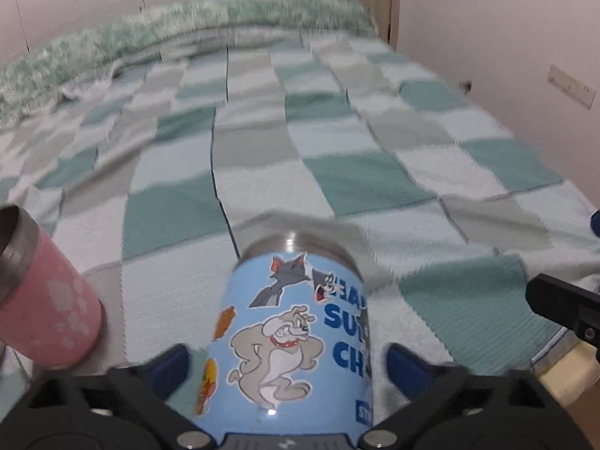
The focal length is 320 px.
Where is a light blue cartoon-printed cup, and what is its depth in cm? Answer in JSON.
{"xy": [289, 368], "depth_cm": 10.3}
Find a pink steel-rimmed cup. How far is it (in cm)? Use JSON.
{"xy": [42, 286], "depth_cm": 15.2}
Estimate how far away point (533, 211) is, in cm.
26.2
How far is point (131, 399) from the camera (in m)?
0.072
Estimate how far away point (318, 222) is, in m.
0.263
